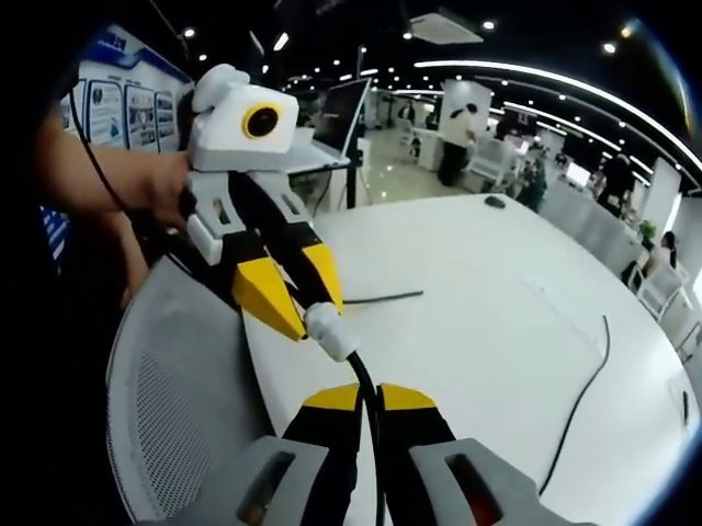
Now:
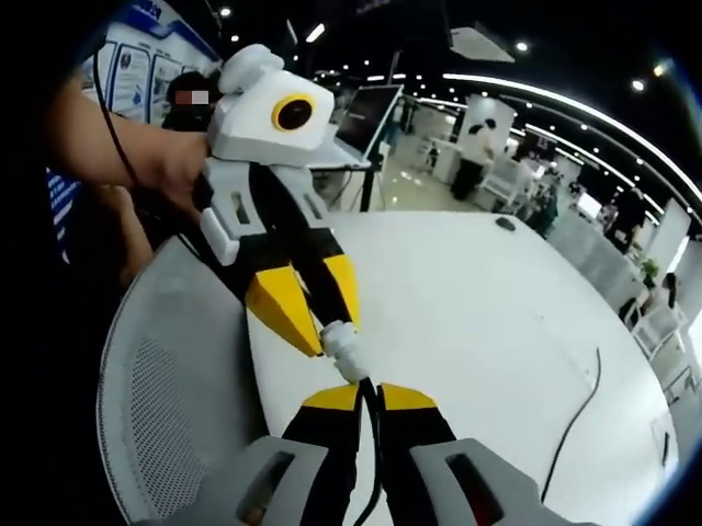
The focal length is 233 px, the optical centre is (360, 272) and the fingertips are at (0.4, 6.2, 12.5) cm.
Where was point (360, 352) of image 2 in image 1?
[343, 329]
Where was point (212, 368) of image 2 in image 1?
[215, 382]
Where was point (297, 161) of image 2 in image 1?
[272, 165]
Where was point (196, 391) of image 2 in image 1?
[202, 405]
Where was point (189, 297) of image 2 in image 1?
[187, 317]
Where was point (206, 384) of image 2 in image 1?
[211, 396]
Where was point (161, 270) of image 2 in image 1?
[157, 289]
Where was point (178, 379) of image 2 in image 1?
[182, 393]
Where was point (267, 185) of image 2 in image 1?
[245, 189]
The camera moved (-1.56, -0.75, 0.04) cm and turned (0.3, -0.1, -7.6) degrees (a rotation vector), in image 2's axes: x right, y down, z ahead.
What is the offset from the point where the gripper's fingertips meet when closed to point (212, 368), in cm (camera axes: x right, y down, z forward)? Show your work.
Match in image 1: (215, 382)
Lens distortion: too large to triangulate
Depth by eye ~ 22.7 cm
Right of the camera ~ -18.4 cm
Down from the camera ~ 12.0 cm
From the fingertips = (right, down, depth) - fingertips = (-18.4, 12.0, 22.7) - (0.4, 6.2, 12.5) = (-18.8, 5.8, 10.2) cm
Would the fingertips close on that exact spot? no
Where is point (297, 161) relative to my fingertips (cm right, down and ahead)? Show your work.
Match in image 1: (272, 165)
Lens distortion: too large to triangulate
Depth by eye ~ 14.4 cm
Right of the camera ~ -4.4 cm
Down from the camera ~ -7.7 cm
From the fingertips = (right, down, depth) - fingertips = (-4.4, -7.7, 14.4) - (0.4, 6.2, 12.5) = (-4.8, -13.9, 1.9) cm
Would the fingertips close on that exact spot? no
